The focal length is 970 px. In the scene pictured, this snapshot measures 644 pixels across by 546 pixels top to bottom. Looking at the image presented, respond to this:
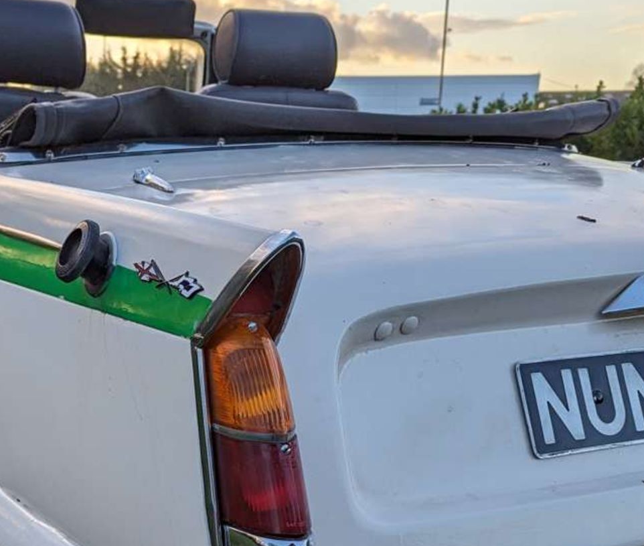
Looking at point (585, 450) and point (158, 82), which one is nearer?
point (585, 450)

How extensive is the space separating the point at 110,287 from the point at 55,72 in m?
2.06

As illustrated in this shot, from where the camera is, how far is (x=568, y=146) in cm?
337

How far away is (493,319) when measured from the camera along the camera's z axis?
1.70 metres

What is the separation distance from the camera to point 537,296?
171cm

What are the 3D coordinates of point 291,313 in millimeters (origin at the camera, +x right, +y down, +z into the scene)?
(-47, 63, 1520)

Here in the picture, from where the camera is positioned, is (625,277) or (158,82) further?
(158,82)

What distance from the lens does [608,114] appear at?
3.35 metres

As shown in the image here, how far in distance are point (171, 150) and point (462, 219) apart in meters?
1.00

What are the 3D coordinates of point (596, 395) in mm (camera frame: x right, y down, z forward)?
(498, 222, 1748)

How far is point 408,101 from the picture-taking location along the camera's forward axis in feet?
16.9

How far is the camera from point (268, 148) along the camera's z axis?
108 inches

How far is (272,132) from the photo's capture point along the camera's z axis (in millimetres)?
2806

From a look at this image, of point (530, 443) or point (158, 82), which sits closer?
point (530, 443)

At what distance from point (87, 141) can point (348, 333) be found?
4.03 feet

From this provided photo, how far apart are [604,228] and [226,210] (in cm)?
72

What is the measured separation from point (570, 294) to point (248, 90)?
247 cm

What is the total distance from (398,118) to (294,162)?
0.53 m

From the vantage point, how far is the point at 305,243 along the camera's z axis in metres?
1.67

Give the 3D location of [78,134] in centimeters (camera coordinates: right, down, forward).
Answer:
(-60, -34, 248)

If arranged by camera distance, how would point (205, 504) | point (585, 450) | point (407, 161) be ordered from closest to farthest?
point (205, 504) → point (585, 450) → point (407, 161)

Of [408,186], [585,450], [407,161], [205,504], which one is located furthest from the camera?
[407,161]

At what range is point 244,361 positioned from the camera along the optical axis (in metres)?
1.43
